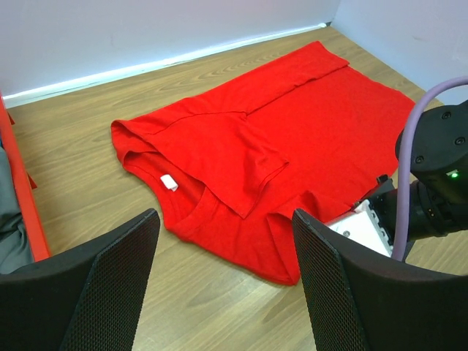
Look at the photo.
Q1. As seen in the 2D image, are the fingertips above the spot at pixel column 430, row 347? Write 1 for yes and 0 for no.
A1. 1

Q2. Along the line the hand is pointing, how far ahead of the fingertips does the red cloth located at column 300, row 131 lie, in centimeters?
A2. 34.9

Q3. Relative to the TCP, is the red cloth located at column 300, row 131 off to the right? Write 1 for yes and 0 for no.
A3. 1

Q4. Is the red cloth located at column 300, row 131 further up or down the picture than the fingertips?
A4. up

